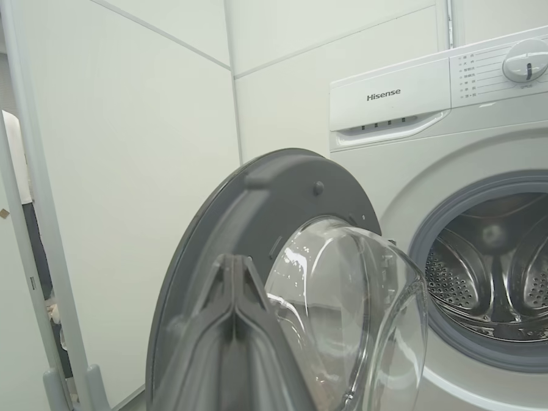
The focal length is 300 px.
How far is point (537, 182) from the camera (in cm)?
41.7
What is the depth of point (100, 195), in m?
0.771
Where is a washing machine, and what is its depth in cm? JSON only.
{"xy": [480, 129], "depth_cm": 45.2}
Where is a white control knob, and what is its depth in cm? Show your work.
Position in the image: (526, 61)
Endpoints: (509, 50), (544, 71)
Size in the image = √((544 − 509)² + (71 − 50)²) = 41 px
True size ≈ 5.6 cm
Distance from the camera = focal length × true size / size in the image = 300 × 5.6 / 41 = 41.0 cm
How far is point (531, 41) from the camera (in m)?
0.395
